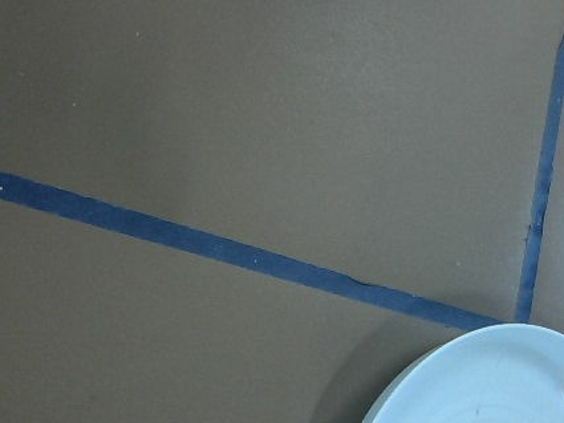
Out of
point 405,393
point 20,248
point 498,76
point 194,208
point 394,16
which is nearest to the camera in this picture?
point 20,248

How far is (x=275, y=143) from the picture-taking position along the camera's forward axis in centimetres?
26.8

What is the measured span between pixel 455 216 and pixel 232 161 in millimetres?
118

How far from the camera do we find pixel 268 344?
26.2cm

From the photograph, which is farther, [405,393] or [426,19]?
[426,19]

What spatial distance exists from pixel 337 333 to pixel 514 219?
117mm

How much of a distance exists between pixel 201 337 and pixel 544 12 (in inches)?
10.00

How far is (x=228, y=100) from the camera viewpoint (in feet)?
0.854

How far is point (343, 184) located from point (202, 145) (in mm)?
68

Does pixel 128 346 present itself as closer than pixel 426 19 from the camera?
Yes

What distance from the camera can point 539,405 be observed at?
31.4 centimetres

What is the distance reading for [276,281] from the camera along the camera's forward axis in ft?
0.868

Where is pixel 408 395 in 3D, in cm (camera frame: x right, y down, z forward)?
(5.5, 8.1, 27.5)

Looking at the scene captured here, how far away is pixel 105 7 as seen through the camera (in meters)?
0.241

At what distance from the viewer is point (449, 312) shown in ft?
0.988

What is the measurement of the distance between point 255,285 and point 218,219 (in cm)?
3.2

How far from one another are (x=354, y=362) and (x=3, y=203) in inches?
6.34

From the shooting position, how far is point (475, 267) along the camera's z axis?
0.309 m

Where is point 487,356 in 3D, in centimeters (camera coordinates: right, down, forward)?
(9.7, 6.8, 29.4)

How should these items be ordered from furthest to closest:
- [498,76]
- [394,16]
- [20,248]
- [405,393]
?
[498,76]
[394,16]
[405,393]
[20,248]

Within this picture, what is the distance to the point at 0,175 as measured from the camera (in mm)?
222

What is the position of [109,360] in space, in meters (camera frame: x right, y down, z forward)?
(-0.065, 0.056, 0.235)

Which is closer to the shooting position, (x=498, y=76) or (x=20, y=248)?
(x=20, y=248)
